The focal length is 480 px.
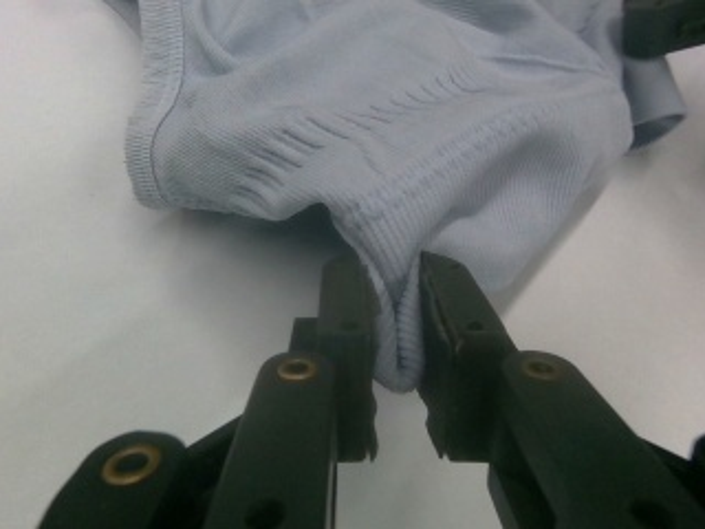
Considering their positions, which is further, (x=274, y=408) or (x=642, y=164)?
(x=642, y=164)

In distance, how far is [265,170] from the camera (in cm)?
11.5

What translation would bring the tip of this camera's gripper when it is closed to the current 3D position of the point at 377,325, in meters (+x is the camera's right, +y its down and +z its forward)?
(-0.002, 0.005, -0.013)

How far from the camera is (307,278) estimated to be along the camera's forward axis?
0.550 feet

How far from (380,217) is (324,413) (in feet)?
0.160

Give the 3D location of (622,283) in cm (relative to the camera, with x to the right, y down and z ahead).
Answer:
(11.2, 0.8, 19.9)

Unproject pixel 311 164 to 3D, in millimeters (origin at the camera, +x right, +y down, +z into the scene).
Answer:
(-10, -23, 111)

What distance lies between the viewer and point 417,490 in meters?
0.142

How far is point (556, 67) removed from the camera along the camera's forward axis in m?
0.165

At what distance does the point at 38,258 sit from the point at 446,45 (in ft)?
0.478

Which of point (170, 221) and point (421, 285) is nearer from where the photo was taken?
point (421, 285)

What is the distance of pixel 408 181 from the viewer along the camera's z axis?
0.105m

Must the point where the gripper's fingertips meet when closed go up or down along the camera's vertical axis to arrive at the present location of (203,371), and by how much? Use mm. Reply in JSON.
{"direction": "down", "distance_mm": 25}

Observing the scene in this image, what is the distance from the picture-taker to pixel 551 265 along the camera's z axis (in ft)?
0.639

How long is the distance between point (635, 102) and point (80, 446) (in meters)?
0.248

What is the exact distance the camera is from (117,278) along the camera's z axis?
0.152 m

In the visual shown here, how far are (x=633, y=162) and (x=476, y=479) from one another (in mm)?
178

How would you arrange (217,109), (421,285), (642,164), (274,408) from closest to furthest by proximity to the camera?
(274,408)
(421,285)
(217,109)
(642,164)

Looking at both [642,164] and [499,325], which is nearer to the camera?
[499,325]

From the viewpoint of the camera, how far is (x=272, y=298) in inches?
6.34

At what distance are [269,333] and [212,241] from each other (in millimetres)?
39

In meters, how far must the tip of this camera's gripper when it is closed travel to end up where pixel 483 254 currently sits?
0.036

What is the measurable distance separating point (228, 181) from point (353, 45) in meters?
0.063

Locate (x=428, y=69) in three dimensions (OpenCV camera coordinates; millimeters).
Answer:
(22, -58, 142)

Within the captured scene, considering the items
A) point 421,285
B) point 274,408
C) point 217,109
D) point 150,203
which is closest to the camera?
point 274,408

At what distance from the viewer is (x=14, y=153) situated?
0.165m

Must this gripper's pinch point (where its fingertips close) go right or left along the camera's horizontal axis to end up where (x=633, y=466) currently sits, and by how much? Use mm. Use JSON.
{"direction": "right", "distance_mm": 24}
